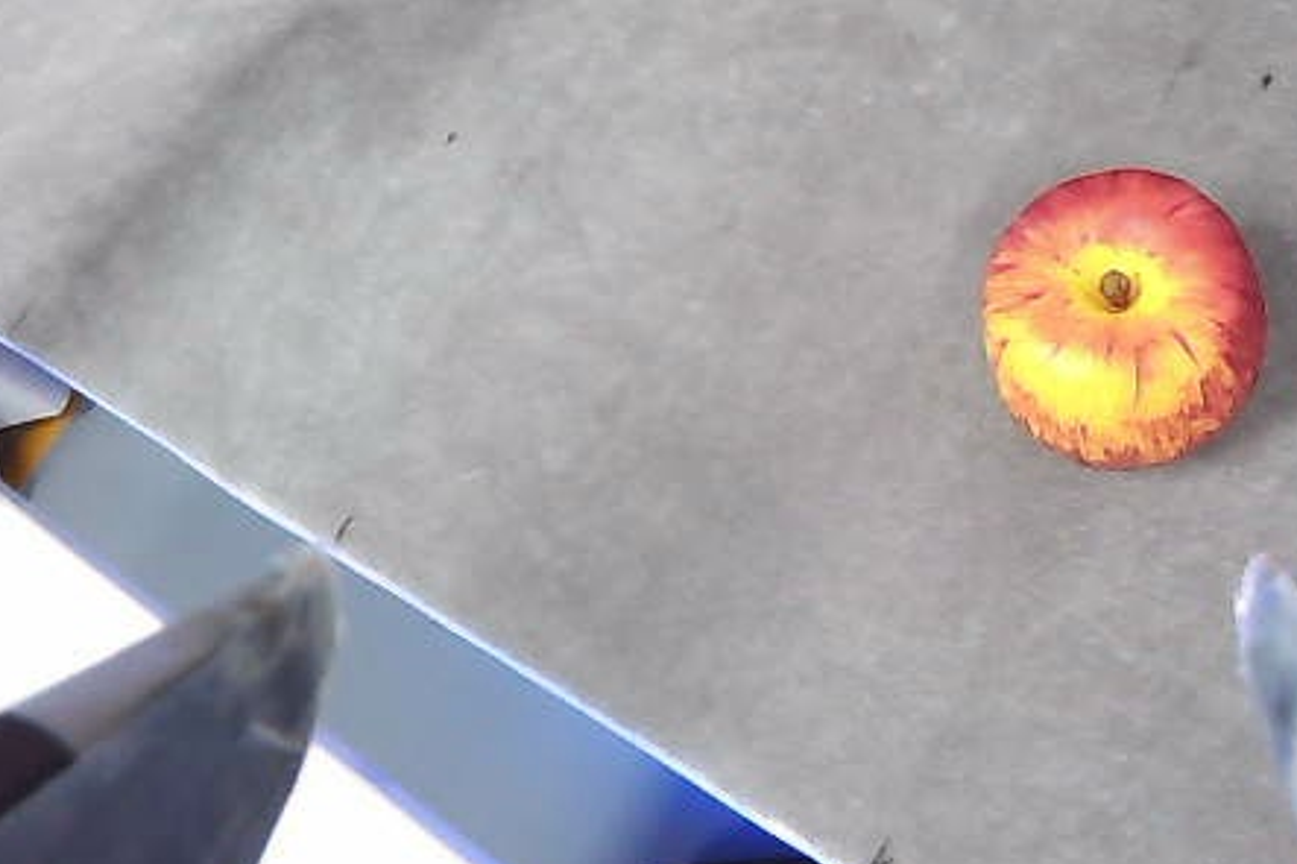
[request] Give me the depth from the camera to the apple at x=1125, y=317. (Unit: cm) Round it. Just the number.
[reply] 31
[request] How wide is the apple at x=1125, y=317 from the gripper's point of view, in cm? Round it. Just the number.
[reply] 7
